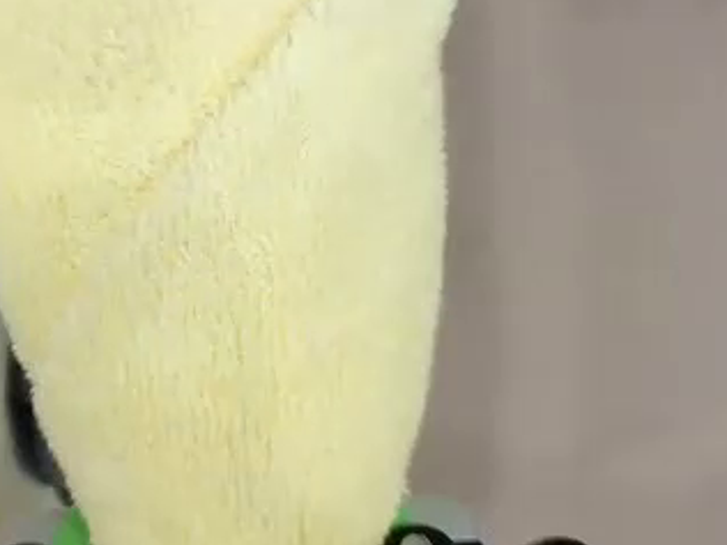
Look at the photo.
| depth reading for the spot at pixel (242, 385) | 9.5 centimeters |
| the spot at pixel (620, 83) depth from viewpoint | 38.6 centimeters |
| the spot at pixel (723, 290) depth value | 40.8 centimeters |
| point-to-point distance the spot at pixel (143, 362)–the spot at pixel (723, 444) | 40.6 centimeters |
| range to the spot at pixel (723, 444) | 42.3 centimeters |
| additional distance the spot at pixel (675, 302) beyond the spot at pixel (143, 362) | 31.2 centimeters |
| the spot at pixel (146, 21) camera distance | 8.3 centimeters |
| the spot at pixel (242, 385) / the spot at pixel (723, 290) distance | 37.2 centimeters |
